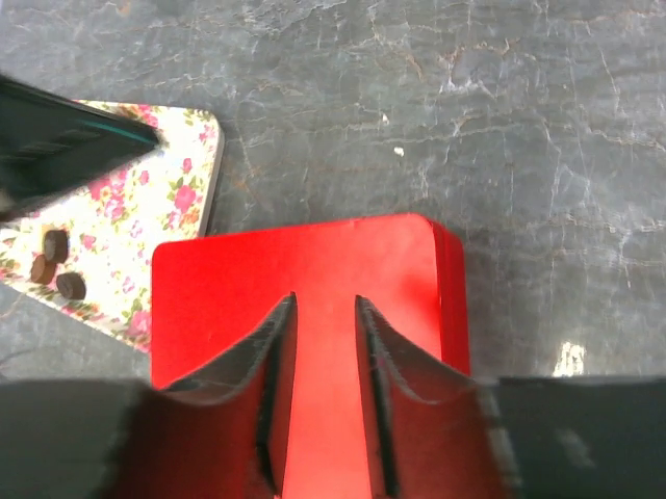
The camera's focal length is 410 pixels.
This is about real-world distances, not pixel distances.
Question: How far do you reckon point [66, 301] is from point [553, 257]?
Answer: It's about 44.1 cm.

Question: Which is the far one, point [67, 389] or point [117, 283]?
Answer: Point [117, 283], I'd say.

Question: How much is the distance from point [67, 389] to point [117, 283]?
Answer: Close to 40.1 cm.

